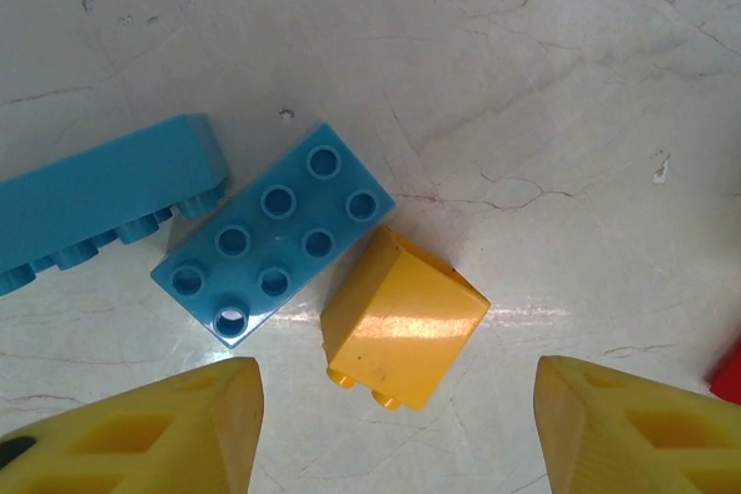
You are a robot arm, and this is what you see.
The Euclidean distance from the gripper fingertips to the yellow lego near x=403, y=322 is 1.7 inches.
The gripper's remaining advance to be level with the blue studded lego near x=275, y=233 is 1.9 inches.
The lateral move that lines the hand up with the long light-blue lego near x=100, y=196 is 2.7 inches to the left.
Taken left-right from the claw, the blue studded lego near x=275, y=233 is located 1.3 inches to the left.
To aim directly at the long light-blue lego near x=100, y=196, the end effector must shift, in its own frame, up.
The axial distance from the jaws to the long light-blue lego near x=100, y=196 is 1.4 inches.
